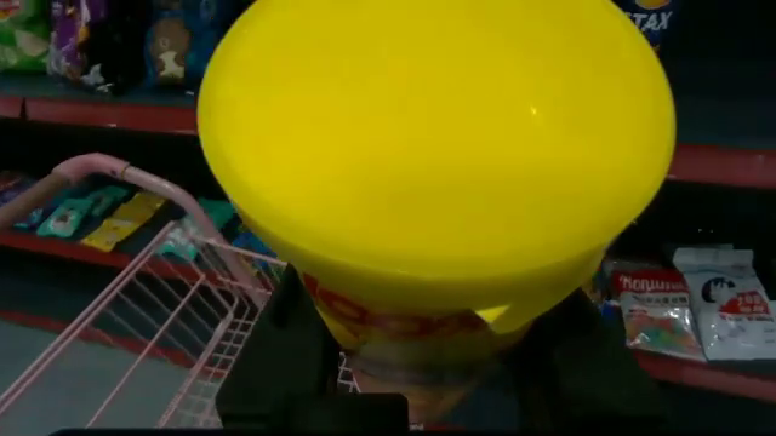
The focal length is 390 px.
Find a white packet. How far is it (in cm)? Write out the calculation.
Location: (729, 297)
Edge pixels: (710, 248), (747, 358)
Size in pixels = √((747 - 710)² + (358 - 248)²) = 116 px
Actual size ≈ 21.0 cm
Distance = focal length · actual size / size in pixels = 390 · 21.0 / 116 = 70.6 cm
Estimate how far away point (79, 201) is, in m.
1.17
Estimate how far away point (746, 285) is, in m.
0.72
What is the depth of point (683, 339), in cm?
67.7
